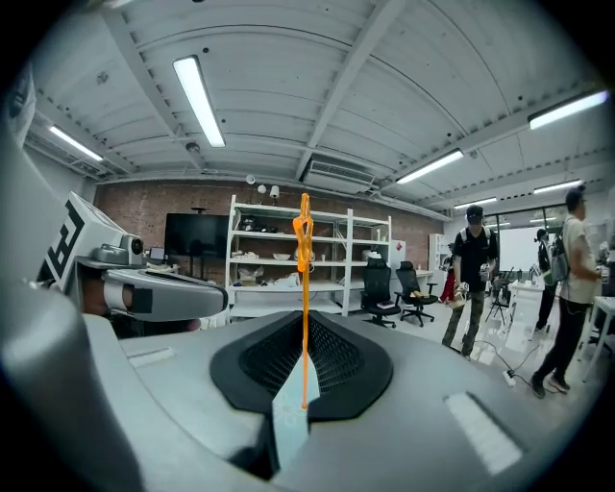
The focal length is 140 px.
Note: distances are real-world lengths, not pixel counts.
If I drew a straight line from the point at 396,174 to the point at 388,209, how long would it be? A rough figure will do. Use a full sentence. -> In the real scene, the point at 396,174 and the point at 388,209 are separated by 1.2 metres, point to point.
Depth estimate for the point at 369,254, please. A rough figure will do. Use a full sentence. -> As far as I can tell, the point at 369,254 is 2.7 metres from the camera.
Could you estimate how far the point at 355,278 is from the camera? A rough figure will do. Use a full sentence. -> The camera depth at the point at 355,278 is 3.0 metres.
